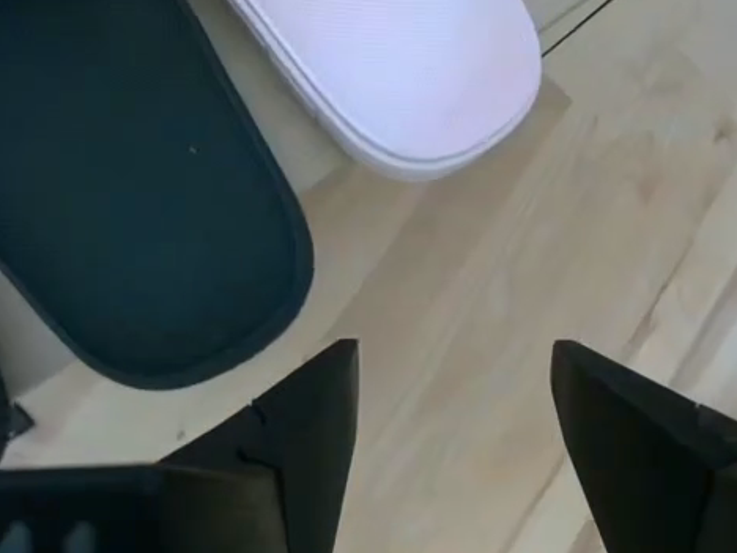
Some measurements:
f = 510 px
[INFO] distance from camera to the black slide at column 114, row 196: 0.138 metres.
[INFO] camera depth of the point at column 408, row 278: 0.335 metres.
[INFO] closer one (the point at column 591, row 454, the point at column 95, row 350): The point at column 591, row 454.
